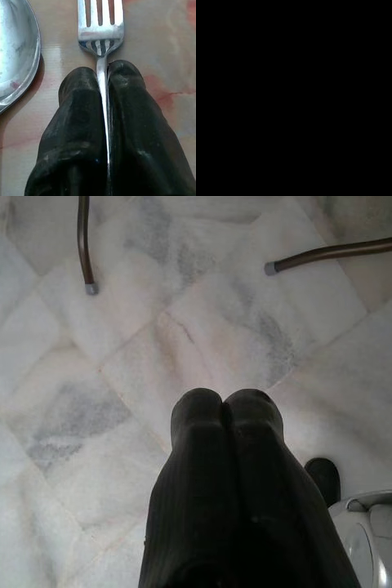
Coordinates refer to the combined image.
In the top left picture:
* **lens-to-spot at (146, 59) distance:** 11.7 cm
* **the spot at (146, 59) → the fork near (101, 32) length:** 2.6 cm
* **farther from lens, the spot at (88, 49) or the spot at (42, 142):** the spot at (88, 49)
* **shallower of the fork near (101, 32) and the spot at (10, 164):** the spot at (10, 164)
